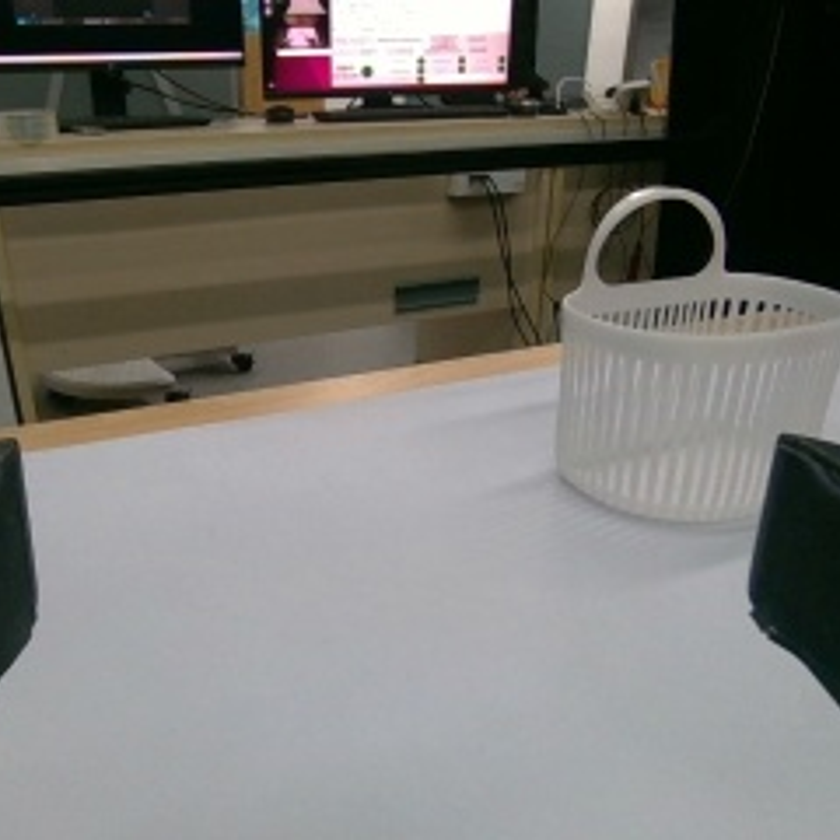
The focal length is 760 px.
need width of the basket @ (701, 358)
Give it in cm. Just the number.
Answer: 12.8
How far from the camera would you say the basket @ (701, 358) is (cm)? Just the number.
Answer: 31.3
